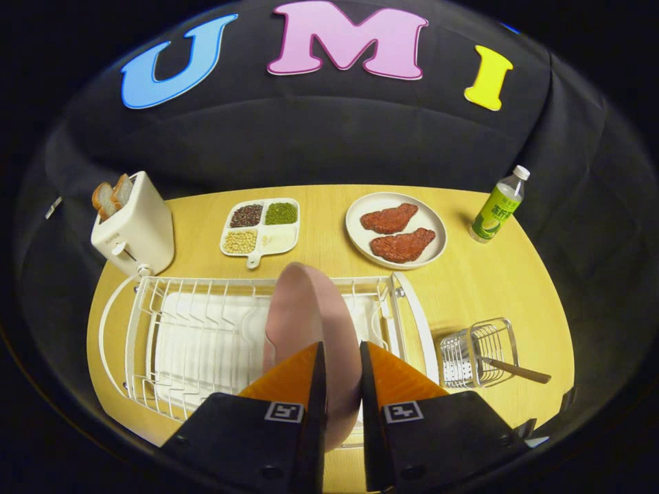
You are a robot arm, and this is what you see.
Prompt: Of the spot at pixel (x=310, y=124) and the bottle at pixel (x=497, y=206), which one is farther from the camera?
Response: Comparing the bottle at pixel (x=497, y=206) with the spot at pixel (x=310, y=124), the object at greater depth is the spot at pixel (x=310, y=124).

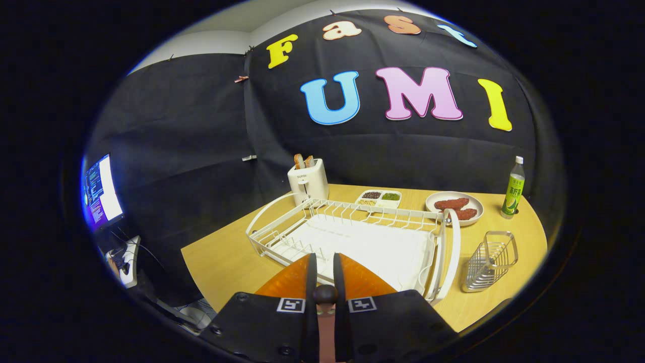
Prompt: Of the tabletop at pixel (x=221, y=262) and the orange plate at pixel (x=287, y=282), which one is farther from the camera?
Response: Comparing the orange plate at pixel (x=287, y=282) with the tabletop at pixel (x=221, y=262), the object at greater depth is the tabletop.

